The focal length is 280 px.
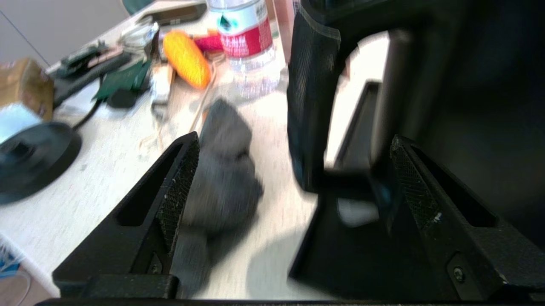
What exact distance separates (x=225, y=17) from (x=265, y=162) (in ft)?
0.534

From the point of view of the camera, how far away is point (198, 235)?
0.209 meters

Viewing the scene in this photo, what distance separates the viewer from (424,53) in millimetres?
116

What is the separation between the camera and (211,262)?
9.26 inches

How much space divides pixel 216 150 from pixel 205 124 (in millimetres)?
90

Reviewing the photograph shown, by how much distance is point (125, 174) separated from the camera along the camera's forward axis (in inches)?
12.88

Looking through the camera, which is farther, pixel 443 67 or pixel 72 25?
pixel 72 25

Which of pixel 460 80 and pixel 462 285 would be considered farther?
pixel 460 80

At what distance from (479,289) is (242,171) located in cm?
18.4

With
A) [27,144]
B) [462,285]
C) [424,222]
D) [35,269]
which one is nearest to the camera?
[462,285]

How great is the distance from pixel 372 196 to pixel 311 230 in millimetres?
62

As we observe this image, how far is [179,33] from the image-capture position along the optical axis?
448 mm

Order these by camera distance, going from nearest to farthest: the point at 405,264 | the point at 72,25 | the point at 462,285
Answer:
the point at 462,285 → the point at 405,264 → the point at 72,25

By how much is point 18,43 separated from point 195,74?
150.2 centimetres

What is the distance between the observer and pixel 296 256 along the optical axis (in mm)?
215

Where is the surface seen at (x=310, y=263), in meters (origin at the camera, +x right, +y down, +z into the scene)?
(0.030, 0.084, 0.215)

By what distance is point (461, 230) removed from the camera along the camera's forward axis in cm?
7.8

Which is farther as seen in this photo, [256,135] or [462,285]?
[256,135]

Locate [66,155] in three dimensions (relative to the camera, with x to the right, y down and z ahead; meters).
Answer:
(-0.268, 0.000, 0.357)

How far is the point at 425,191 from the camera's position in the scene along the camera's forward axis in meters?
0.098

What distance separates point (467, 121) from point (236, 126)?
0.218 meters

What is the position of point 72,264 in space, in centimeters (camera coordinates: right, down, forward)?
(-4.8, 2.6, 6.5)

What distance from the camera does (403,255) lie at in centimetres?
20.4
